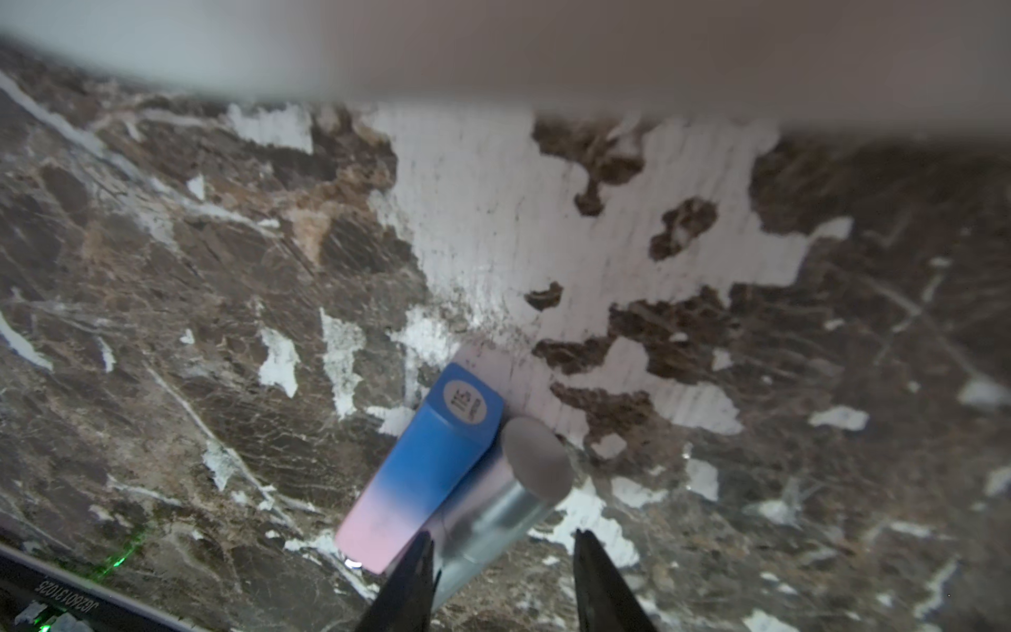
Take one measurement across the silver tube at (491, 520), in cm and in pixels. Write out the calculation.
Real size ≈ 1.9 cm
Edge pixels: (457, 487), (513, 541)
Size in pixels = sqrt((513 - 457)^2 + (541 - 487)^2) = 78 px
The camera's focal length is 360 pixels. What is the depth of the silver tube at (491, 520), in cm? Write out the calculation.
Depth = focal length * real size / size in pixels = 360 * 1.9 / 78 = 8.8 cm
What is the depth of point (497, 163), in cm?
7.9
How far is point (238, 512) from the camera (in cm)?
15.8
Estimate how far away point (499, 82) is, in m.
0.073
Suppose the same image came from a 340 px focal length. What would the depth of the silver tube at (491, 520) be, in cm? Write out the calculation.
Depth = focal length * real size / size in pixels = 340 * 1.9 / 78 = 8.3 cm
